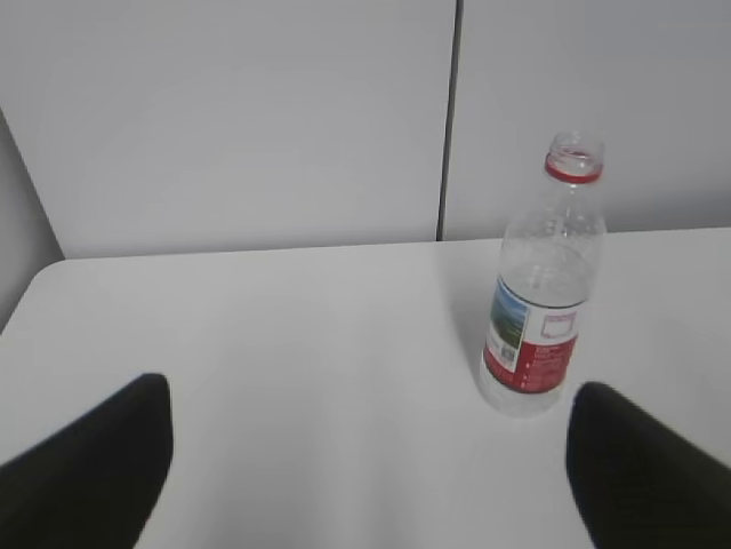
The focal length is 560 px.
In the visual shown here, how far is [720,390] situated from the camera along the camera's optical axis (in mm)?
448

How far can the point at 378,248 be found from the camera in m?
0.603

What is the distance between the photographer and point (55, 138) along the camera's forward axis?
523 millimetres

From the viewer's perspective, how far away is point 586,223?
344 millimetres

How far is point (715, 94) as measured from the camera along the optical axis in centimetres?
55.9

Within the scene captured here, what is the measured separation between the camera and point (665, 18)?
1.664 ft

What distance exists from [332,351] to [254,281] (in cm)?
12.6

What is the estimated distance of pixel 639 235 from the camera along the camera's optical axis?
0.610 m

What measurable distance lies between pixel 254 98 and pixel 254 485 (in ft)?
1.076

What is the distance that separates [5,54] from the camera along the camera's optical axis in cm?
47.5

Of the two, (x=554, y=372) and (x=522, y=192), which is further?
(x=522, y=192)

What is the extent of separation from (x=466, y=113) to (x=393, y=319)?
0.691ft

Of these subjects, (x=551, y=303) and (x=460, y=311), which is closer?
(x=551, y=303)

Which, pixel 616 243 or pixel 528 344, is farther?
pixel 616 243

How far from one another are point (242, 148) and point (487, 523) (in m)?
0.384

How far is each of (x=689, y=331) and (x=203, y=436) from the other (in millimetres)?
419

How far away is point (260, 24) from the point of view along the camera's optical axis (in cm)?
47.9

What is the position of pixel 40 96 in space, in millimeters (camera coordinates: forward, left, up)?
(498, 285, 140)

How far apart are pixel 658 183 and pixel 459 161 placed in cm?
22.8

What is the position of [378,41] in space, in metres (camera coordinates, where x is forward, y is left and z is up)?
(0.496, -0.012, 0.188)

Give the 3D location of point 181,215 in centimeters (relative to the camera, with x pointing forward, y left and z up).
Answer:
(58.3, 19.1, 4.2)
